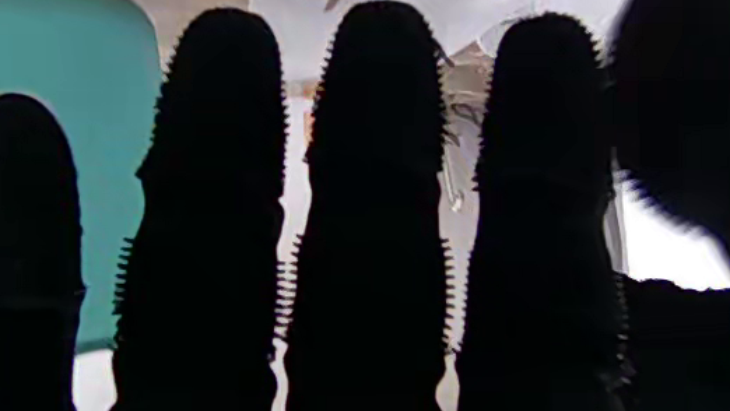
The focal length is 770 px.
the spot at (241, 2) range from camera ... 35.6 centimeters.
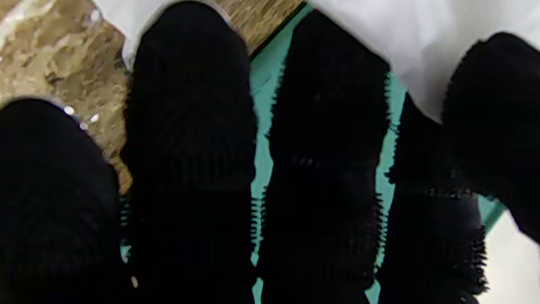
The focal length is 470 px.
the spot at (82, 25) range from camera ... 13.7 centimeters.
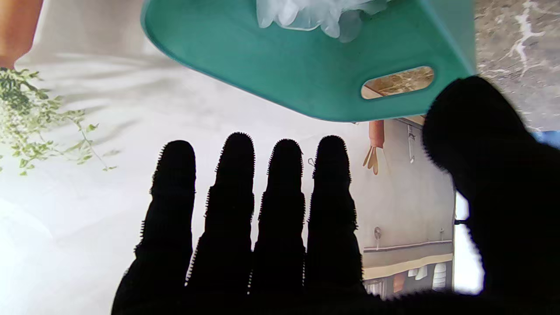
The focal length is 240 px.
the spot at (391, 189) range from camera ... 71.0 centimeters.
